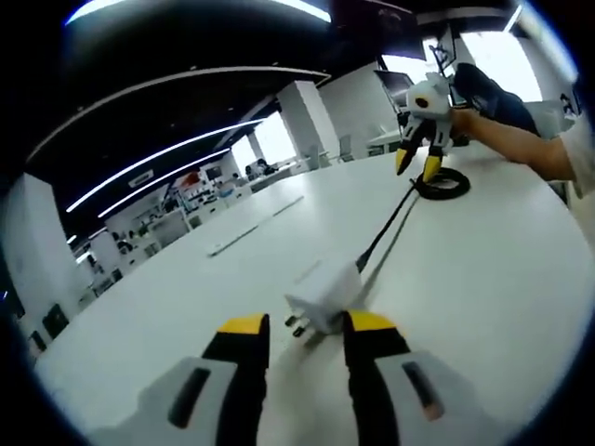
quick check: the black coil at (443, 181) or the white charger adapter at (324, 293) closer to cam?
the white charger adapter
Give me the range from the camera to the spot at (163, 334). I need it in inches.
~6.6 inches
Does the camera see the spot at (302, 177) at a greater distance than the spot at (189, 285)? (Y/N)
Y
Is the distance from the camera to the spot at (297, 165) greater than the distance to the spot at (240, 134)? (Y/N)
N
